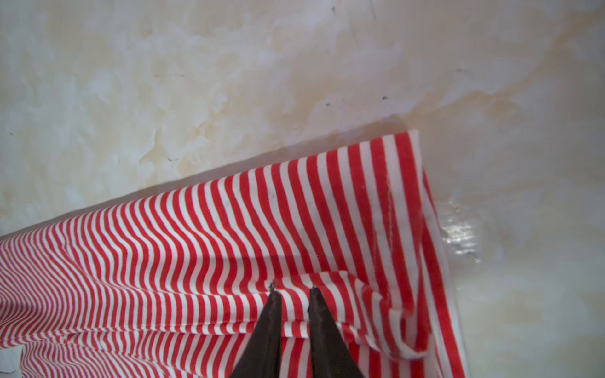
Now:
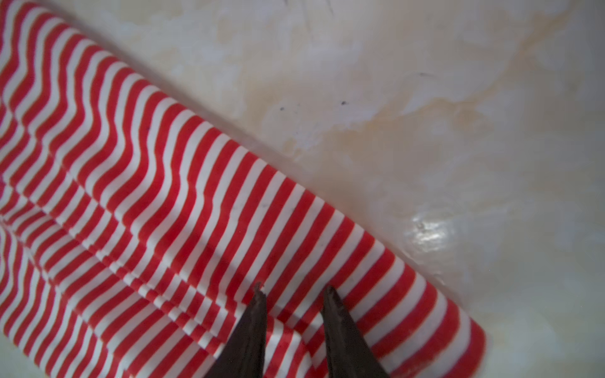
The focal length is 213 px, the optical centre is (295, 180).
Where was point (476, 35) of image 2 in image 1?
[512, 33]
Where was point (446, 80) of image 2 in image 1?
[481, 75]
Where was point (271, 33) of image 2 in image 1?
[320, 39]
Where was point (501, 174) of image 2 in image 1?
[534, 159]
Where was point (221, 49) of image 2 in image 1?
[274, 54]
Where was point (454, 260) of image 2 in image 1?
[487, 239]
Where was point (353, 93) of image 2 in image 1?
[393, 89]
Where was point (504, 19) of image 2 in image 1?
[539, 17]
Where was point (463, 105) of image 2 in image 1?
[498, 97]
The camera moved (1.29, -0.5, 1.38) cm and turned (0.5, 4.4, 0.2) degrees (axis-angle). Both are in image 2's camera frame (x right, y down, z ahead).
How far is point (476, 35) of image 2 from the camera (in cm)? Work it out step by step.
In image 1: (512, 33)
Lens distortion: small, but non-square pixels can throw off triangulation
Estimated depth ≈ 7.0 cm
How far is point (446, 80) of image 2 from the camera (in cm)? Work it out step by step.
In image 1: (481, 75)
Lens distortion: small
Corrected for the turn = (481, 75) rotated by (-0.5, -4.4, -0.2) degrees = (453, 83)
Shift in x = 453 − 446 = 7 px, too small to triangulate
Estimated depth ≈ 7.4 cm
